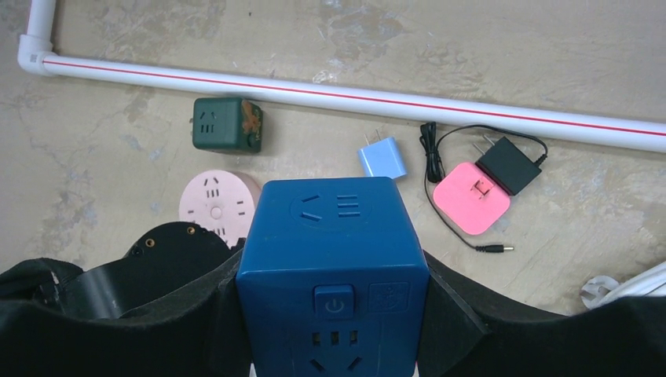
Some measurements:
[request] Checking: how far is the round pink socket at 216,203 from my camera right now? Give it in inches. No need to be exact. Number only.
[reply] 15
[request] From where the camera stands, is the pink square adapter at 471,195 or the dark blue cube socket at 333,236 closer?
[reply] dark blue cube socket
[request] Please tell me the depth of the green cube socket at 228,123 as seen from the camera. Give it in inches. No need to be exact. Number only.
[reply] 14
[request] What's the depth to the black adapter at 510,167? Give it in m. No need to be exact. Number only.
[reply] 0.33
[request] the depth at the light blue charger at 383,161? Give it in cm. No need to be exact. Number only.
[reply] 35
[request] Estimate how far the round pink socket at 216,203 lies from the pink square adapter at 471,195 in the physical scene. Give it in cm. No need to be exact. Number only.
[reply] 27
